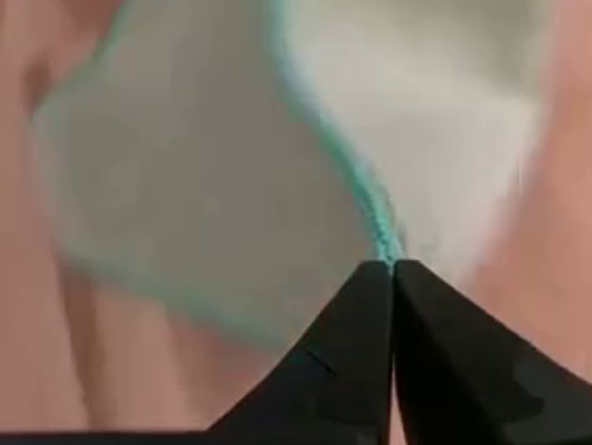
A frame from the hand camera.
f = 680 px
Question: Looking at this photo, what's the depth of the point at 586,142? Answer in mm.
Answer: 286 millimeters, roughly.

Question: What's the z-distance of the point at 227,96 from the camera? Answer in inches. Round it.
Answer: Close to 13 inches.

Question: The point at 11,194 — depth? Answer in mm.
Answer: 345 millimeters or so.

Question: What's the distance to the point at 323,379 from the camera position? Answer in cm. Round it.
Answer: I'd say 7 centimeters.

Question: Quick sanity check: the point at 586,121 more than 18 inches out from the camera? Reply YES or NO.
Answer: NO

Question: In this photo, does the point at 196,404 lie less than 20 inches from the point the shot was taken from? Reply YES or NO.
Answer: YES

